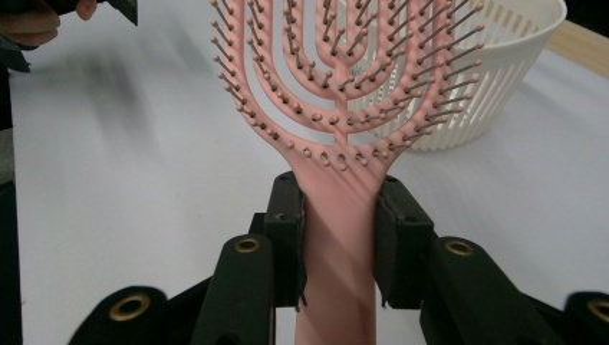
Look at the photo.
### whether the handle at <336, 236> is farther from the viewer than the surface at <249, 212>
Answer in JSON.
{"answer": false}

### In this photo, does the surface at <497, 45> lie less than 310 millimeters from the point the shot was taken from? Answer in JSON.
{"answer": true}

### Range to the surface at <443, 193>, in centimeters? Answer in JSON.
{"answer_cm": 23.2}

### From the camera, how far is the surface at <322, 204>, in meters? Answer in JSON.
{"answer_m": 0.083}

